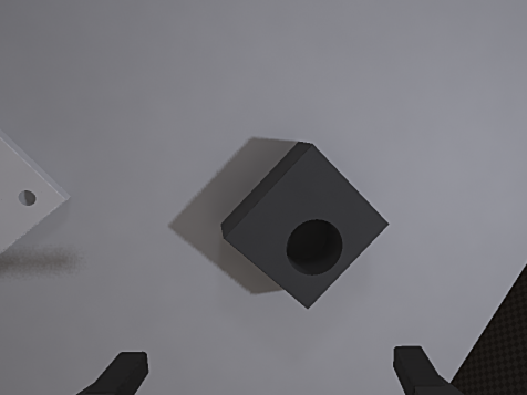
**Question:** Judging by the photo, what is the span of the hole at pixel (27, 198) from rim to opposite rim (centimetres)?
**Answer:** Roughly 0.8 centimeters.

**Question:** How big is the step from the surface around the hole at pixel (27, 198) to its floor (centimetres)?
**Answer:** Roughly 0.8 centimeters.

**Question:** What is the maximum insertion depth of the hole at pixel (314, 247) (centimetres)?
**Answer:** Roughly 3.0 centimeters.

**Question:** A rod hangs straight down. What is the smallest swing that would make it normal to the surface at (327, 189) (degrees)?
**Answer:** Roughly 0 deg.

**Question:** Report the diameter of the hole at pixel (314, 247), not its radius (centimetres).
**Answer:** Roughly 3.3 centimeters.

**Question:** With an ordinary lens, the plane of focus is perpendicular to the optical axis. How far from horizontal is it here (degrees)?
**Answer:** Roughly 13 deg.

